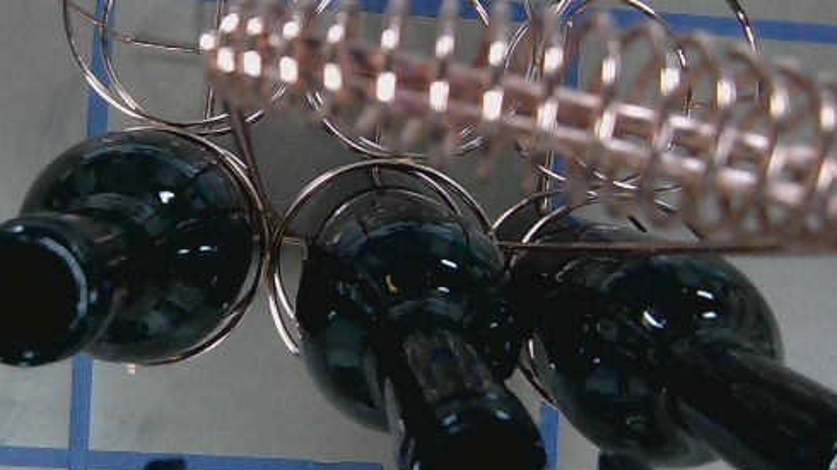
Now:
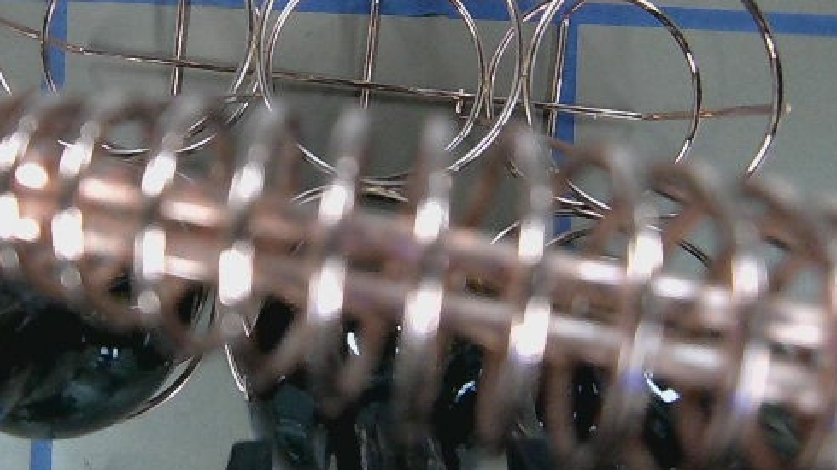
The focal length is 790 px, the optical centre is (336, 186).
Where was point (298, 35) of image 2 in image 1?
hidden
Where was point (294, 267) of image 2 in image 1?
moved
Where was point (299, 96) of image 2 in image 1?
hidden
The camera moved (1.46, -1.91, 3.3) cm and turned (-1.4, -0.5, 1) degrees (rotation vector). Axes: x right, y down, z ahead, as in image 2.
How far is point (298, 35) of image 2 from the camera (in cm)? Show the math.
Same point in image 1: hidden, so can't triangulate
Depth: about 36.3 cm
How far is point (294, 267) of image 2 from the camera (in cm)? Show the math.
Same point in image 1: it moved, so can't triangulate
Depth: about 12.7 cm
